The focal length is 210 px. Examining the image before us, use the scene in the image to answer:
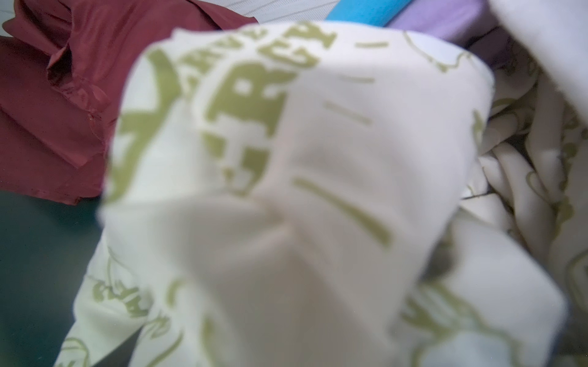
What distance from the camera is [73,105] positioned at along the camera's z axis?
0.207 m

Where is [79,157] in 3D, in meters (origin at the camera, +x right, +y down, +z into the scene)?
(-0.208, -0.020, 0.198)

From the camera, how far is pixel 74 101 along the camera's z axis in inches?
8.07

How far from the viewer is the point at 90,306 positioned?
10.4 cm

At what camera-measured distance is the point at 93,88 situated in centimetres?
19.2

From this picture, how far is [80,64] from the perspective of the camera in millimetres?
193

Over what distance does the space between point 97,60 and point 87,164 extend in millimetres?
92

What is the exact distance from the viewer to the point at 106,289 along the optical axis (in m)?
0.105

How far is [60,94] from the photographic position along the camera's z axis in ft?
0.677

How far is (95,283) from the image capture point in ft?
0.358

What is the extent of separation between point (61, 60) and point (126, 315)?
254 millimetres

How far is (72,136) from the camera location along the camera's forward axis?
20.1cm

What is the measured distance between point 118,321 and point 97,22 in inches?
9.32

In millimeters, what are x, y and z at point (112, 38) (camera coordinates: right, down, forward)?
(-167, -121, 188)

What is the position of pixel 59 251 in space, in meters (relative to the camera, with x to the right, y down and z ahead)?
(-0.195, 0.056, 0.170)
